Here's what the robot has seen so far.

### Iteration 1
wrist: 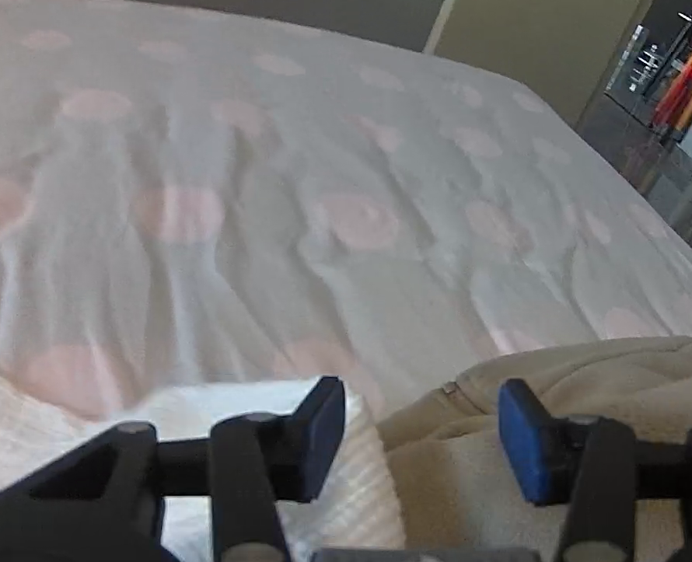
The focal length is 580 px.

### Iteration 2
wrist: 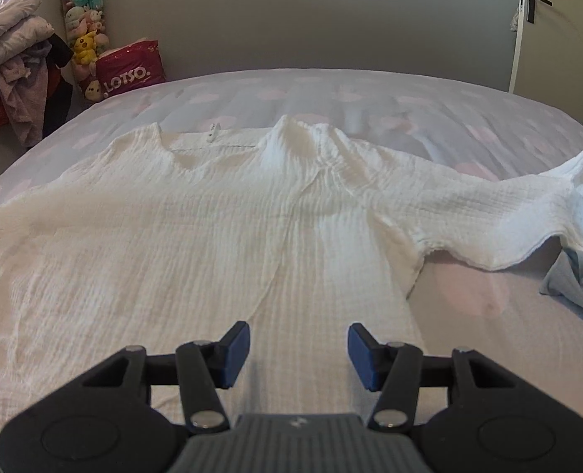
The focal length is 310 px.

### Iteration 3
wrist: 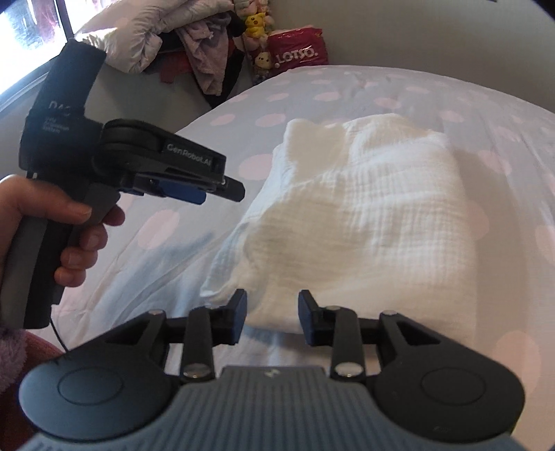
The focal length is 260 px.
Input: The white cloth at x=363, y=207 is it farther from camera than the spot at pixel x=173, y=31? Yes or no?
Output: No
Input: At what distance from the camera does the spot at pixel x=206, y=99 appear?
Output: 158.0 cm
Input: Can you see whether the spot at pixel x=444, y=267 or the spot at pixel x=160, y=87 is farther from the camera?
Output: The spot at pixel x=160, y=87
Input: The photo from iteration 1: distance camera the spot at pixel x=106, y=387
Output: 30.2 cm
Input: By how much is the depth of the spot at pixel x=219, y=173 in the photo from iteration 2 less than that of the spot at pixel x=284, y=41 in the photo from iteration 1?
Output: 43.6 cm
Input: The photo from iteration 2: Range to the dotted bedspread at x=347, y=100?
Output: 58.1 cm
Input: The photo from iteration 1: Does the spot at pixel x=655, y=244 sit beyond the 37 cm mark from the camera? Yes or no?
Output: Yes
